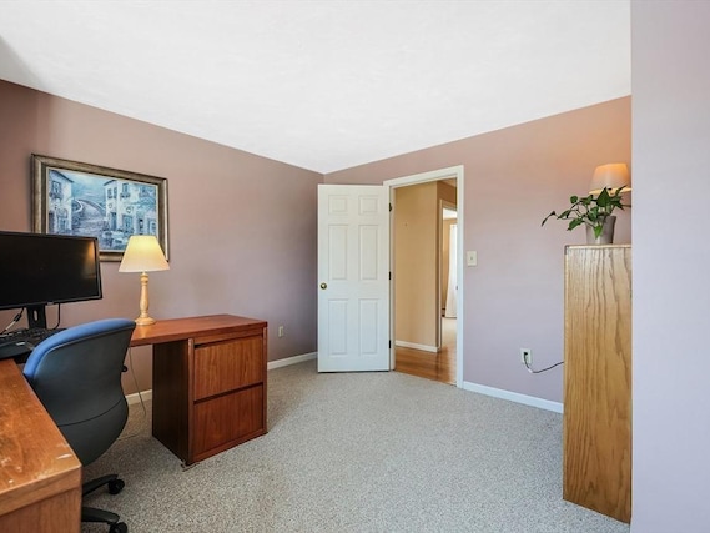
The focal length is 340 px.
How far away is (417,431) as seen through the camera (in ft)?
7.60

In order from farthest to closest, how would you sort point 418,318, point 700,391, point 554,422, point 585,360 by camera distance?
point 418,318 → point 554,422 → point 585,360 → point 700,391

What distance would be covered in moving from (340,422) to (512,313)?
1.65 m

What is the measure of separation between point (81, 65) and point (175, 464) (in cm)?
236

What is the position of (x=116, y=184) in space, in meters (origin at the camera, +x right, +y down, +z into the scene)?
(-1.82, -0.63, 2.59)

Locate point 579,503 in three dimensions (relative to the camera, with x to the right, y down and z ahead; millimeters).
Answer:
(1028, 1087, 1603)

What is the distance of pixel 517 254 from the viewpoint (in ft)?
9.45

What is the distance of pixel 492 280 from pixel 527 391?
93cm

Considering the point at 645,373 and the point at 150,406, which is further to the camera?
the point at 150,406

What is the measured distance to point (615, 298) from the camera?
1.53m

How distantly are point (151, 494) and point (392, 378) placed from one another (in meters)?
2.24

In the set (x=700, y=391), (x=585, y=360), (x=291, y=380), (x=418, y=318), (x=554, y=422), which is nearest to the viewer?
(x=700, y=391)

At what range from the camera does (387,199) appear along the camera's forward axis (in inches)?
144

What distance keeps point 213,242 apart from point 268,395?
1.46 metres

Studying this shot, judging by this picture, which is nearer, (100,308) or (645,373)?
(645,373)

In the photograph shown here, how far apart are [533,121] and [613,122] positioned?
532mm

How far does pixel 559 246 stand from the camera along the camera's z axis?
2690 millimetres

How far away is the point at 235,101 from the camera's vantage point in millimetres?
2461

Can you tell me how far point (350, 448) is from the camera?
6.82 ft

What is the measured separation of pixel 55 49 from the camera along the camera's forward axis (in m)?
1.86

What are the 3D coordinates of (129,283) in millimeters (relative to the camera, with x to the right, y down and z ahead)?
(-1770, 137, 2663)

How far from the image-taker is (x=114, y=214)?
2587mm

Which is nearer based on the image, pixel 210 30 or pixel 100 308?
pixel 210 30
